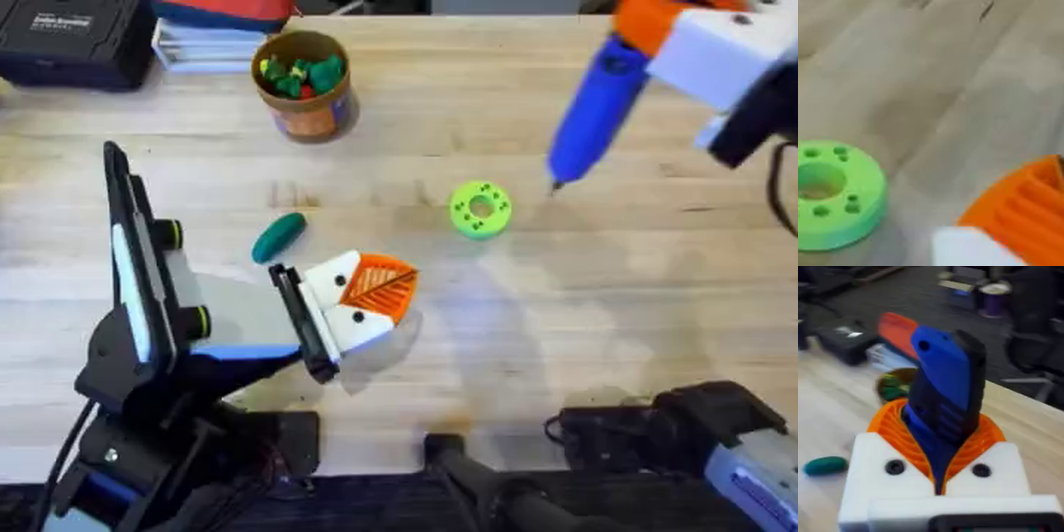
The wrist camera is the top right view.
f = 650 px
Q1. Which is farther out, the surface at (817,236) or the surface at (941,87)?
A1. surface at (941,87)

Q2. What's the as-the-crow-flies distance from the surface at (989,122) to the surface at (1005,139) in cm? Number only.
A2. 2.2

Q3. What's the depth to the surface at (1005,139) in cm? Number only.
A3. 50.2

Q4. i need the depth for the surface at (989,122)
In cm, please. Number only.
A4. 51.6

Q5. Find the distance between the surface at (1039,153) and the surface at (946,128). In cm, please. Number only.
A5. 7.3

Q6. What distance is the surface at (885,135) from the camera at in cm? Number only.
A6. 49.2

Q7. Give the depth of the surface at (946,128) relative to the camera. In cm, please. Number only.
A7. 50.7

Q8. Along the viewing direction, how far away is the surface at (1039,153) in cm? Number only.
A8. 49.0

